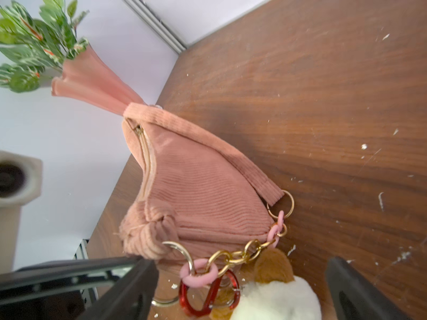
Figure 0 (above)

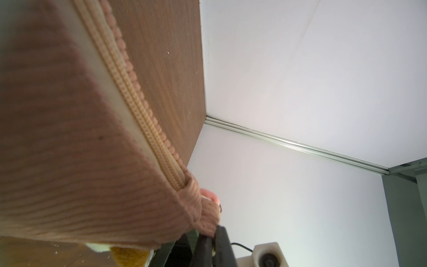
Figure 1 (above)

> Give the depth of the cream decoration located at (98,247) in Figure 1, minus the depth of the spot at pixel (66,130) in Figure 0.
-524 mm
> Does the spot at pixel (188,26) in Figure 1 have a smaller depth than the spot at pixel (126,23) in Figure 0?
Yes
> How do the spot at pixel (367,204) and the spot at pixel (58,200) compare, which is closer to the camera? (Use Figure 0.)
The spot at pixel (367,204)
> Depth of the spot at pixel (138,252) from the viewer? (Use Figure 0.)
122 mm
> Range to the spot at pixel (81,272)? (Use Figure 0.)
106 mm
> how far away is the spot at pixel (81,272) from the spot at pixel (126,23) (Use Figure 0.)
784 mm
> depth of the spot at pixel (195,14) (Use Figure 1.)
409 mm
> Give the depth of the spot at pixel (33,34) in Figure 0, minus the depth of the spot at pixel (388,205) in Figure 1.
-219 mm
